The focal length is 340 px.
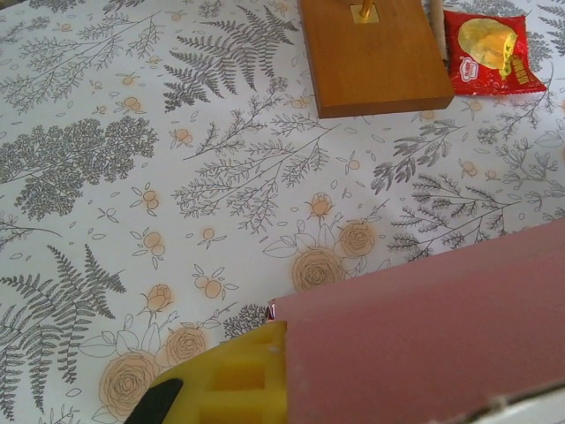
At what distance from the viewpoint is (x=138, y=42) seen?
33.3 centimetres

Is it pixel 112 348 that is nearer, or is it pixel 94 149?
pixel 112 348

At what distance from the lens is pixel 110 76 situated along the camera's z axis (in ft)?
1.040

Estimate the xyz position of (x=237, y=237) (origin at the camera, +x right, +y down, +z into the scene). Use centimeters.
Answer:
(-3.7, 1.9, 26.5)

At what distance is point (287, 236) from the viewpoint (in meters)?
0.267

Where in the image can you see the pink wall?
[424,336]

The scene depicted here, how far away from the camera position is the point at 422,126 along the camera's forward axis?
307mm

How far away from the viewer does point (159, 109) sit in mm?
305

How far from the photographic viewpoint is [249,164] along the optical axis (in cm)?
28.8

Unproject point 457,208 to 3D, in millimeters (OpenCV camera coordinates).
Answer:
(141, -3, 280)

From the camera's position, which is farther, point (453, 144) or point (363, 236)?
point (453, 144)

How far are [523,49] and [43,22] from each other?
47.6 centimetres

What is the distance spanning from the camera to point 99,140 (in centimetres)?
29.2

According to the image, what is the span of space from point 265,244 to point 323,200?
5.9 centimetres

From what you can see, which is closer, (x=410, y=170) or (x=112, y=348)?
(x=112, y=348)

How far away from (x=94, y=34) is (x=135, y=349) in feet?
0.980

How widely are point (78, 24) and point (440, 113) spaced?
362 millimetres

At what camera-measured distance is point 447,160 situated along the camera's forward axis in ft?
0.969

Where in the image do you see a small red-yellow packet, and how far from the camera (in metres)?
[490,44], 0.322 metres
